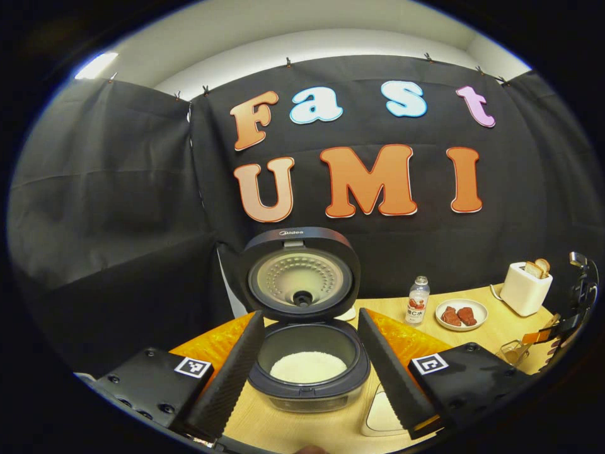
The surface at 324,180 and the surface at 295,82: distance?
Roughly 582 millimetres.
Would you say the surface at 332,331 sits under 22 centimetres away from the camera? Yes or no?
no
